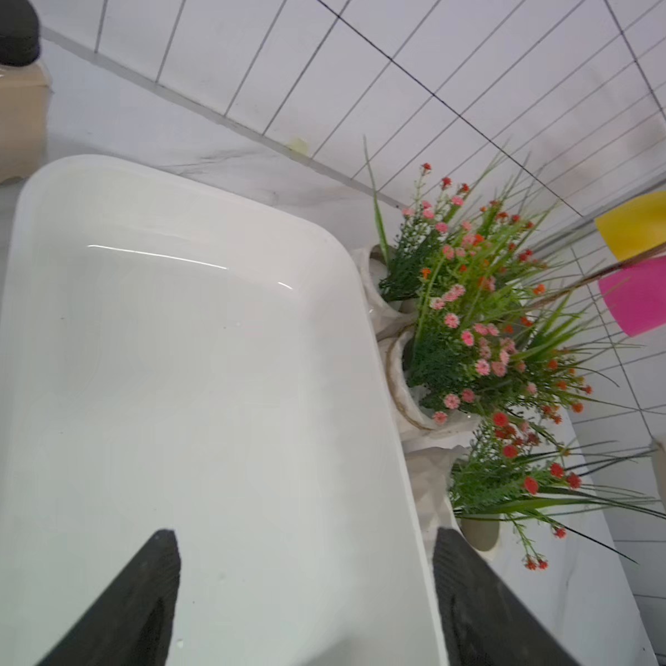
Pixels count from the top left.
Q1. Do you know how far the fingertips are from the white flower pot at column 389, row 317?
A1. 26.5 cm

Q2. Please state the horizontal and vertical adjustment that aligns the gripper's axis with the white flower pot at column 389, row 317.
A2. 8.4 cm to the right / 5.3 cm down

